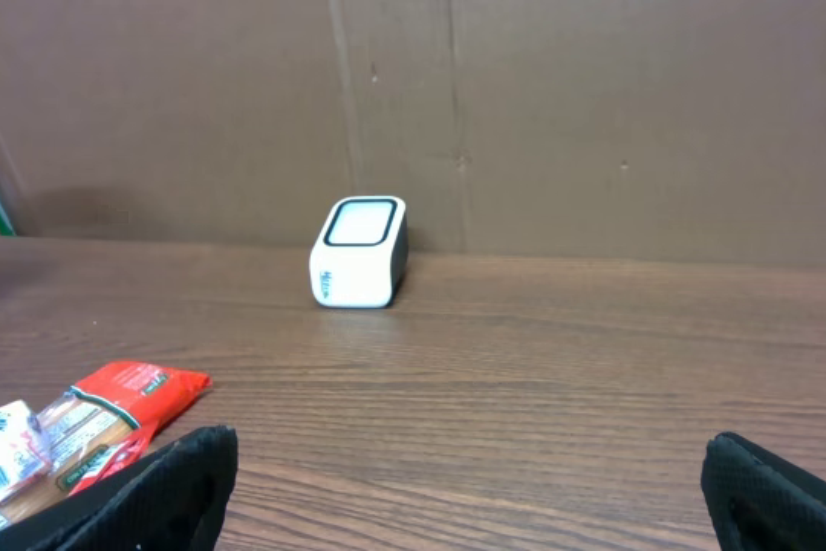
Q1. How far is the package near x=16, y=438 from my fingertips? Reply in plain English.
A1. The distance from the fingertips to the package near x=16, y=438 is 33.7 cm.

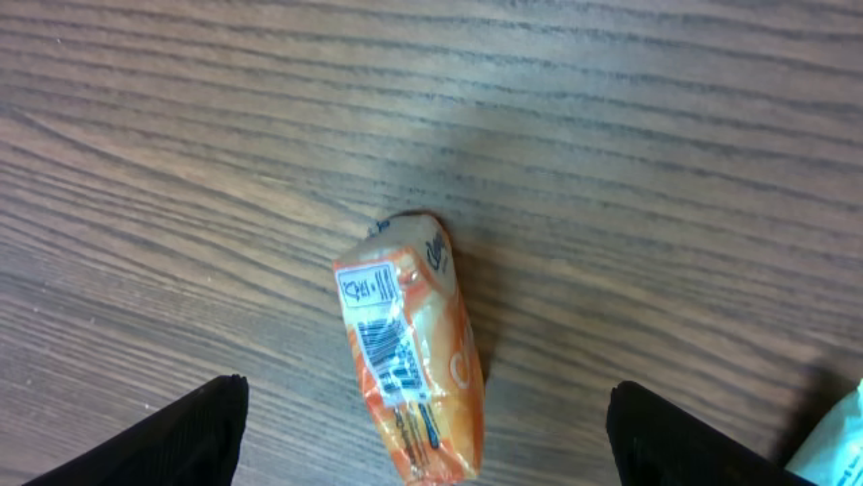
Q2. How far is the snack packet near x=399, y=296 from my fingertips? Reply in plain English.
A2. The distance from the fingertips to the snack packet near x=399, y=296 is 3.1 cm.

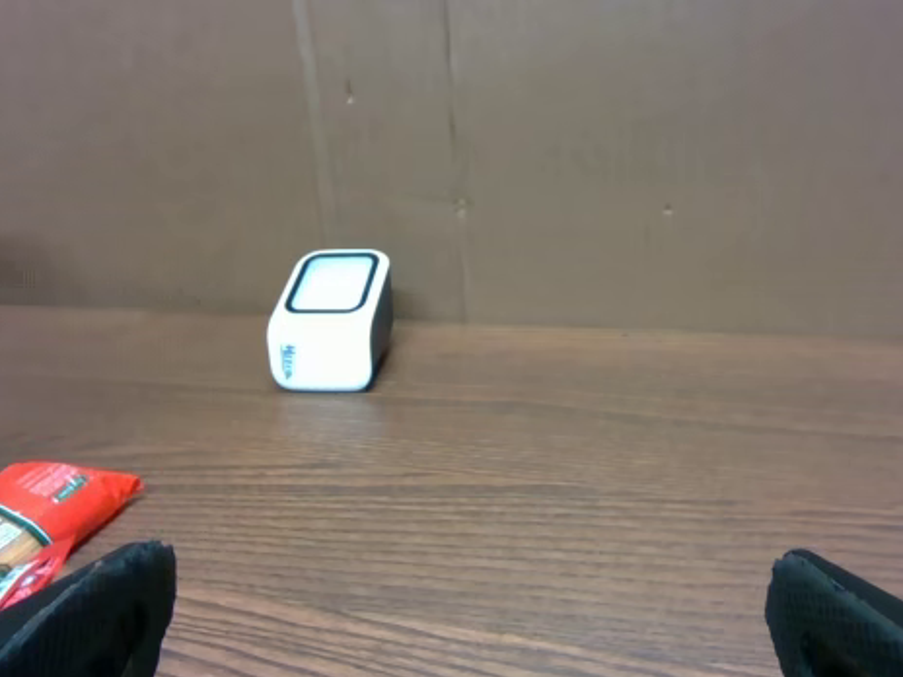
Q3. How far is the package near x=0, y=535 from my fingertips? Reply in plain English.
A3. The distance from the fingertips to the package near x=0, y=535 is 36.2 cm.

